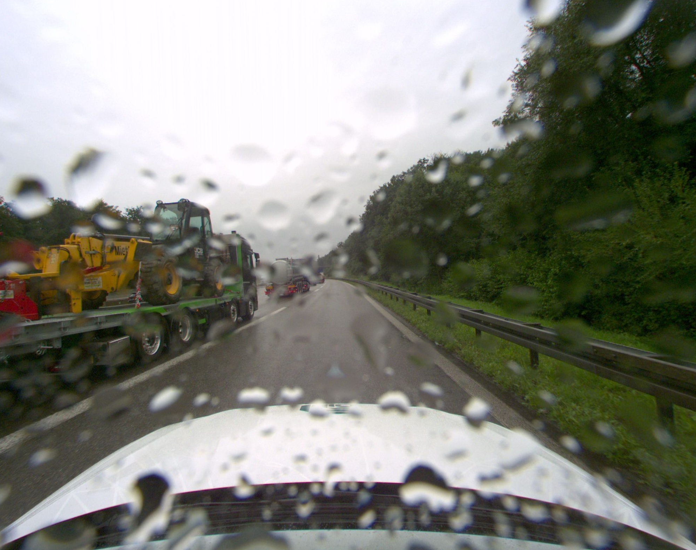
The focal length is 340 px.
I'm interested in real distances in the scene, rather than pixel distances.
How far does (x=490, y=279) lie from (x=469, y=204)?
10.7 metres

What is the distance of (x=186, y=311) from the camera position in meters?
7.09

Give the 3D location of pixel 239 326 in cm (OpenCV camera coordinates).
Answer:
(-355, 164, 1074)

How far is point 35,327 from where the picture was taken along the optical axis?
3846 mm

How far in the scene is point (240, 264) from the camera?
11712 millimetres

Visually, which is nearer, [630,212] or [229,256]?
[630,212]

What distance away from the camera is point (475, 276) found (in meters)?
18.9

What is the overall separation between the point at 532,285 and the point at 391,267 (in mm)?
40823

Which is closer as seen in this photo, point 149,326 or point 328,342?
point 149,326

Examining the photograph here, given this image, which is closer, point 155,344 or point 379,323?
point 155,344

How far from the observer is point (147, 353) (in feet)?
19.3

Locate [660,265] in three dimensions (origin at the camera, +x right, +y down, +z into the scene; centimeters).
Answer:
(632, -20, 745)

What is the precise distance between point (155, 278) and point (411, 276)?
3084cm

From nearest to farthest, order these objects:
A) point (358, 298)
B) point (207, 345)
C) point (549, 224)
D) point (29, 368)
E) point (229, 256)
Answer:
point (29, 368) < point (207, 345) < point (229, 256) < point (549, 224) < point (358, 298)

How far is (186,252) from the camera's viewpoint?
7.88m

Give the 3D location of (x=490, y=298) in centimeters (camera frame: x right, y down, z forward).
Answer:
(721, 117, 1809)

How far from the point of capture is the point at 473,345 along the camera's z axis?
6444mm

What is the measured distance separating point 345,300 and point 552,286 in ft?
35.5

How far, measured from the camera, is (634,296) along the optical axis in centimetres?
940

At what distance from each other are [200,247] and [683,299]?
1199cm

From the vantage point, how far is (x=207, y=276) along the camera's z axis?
922 cm

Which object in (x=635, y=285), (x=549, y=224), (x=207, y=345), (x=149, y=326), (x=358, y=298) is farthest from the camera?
(x=358, y=298)

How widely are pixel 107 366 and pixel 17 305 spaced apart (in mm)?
1558
